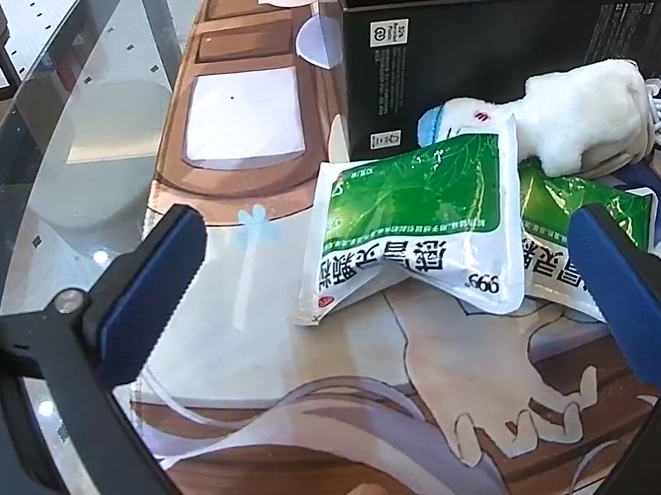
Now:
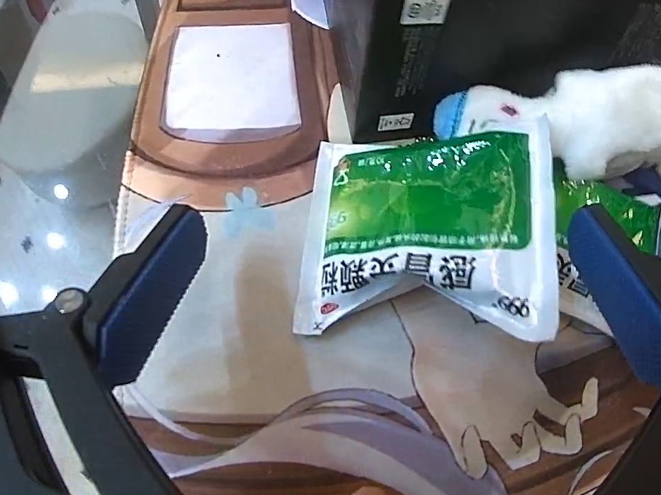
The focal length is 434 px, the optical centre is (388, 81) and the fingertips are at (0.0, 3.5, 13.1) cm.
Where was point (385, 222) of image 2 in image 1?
[371, 220]
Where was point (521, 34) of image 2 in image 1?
[494, 48]
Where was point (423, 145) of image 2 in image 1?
[407, 155]
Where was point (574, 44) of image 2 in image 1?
[550, 53]
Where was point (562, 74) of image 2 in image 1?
[532, 79]
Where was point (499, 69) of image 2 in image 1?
[478, 83]
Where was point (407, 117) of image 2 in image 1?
[395, 134]
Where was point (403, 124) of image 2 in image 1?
[393, 141]
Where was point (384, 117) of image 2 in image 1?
[374, 135]
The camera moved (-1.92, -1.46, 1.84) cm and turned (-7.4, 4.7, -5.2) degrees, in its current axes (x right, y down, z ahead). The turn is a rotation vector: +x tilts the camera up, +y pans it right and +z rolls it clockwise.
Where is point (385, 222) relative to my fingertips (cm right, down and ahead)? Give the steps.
Same point in image 1: (371, 220)
Lens distortion: small
Corrected for the turn = (371, 220) rotated by (7.4, -4.7, 5.2) degrees = (326, 158)
Parallax in y = 158 − 222 = -64 px
Pixels from centre = 158 − 81 = 77 px
Depth = (focal length × move down − pixels from centre × move ahead) ÷ parallax = (434 × (-1.46) − 77 × 1.84) ÷ (-64) = (-633.64 − 141.68) ÷ (-64) = -775.32 ÷ (-64) = 12.1 cm
Right of the camera ≈ -0.1 cm
Down from the camera ≈ 4.1 cm
Offset = (right, down, depth) − fingertips = (-0.1, 4.1, 12.1) − (0.0, 3.5, 13.1) = (-0.1, 0.6, -1.0) cm
If I closed now, would that point be between the fingertips? yes
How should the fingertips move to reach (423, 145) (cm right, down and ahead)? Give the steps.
Same point in image 1: (407, 155)
Lens distortion: small
Corrected for the turn = (407, 155) rotated by (7.4, -4.7, 5.2) degrees = (367, 98)
Parallax in x = 367 − 423 = -56 px
Pixels from centre = 367 − 388 = -21 px
Depth = (focal length × move right − pixels from centre × move ahead) ÷ parallax = (434 × (-1.92) − (-21) × 1.84) ÷ (-56) = (-833.28 − (-38.64)) ÷ (-56) = -794.64 ÷ (-56) = 14.2 cm
Right of the camera = (x − centre x) × depth ÷ focal length = (423 − 388) × 14.2 ÷ 434 = 1.1 cm
Down from the camera = (y − centre y) × depth ÷ focal length = (145 − 81) × 14.2 ÷ 434 = 2.1 cm
Offset = (right, down, depth) − fingertips = (1.1, 2.1, 14.2) − (0.0, 3.5, 13.1) = (1.1, -1.4, 1.1) cm
If I closed now, would that point be between the fingertips? maybe
